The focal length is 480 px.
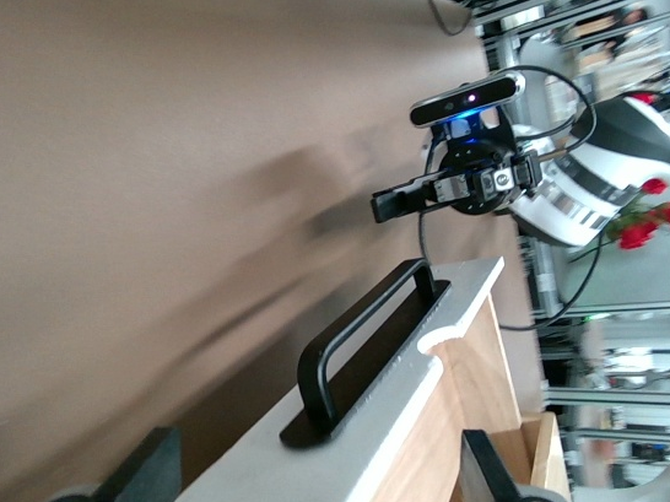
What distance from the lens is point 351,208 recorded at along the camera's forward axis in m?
0.57

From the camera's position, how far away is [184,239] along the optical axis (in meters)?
0.35

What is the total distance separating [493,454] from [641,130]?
18.22 inches

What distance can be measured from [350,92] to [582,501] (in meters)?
0.88

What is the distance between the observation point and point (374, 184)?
63.2 cm

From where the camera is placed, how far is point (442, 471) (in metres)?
0.42

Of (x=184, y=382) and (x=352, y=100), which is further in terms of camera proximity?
(x=352, y=100)

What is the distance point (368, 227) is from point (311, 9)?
261 mm

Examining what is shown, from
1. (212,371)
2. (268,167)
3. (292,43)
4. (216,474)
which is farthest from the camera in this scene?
(292,43)

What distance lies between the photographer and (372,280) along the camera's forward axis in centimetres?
59.9

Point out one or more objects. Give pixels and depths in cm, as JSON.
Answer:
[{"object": "panel", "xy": [362, 443], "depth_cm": 20.6}]

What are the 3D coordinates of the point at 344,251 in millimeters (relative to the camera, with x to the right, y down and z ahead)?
(11, 0, 547)

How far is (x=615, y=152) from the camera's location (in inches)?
18.48

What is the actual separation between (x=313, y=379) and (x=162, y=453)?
0.10 meters

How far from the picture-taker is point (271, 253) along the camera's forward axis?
0.43 meters

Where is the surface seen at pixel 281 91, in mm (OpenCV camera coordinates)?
(-53, -158, 475)

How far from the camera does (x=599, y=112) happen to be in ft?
1.59

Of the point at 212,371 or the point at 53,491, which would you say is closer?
the point at 53,491
